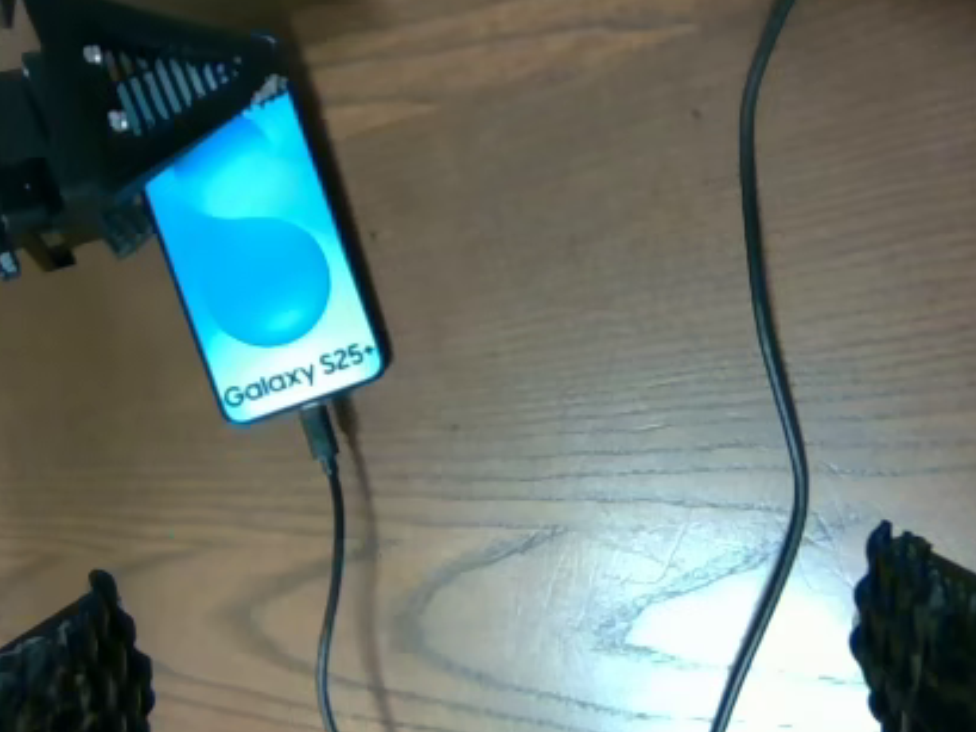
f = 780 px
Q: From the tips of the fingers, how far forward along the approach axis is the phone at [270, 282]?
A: Around 25cm forward.
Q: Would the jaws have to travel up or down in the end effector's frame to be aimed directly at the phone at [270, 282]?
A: Move the gripper down.
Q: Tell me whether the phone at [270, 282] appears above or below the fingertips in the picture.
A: In the picture, the phone at [270, 282] is above the fingertips.
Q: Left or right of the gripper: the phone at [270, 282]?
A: Left!
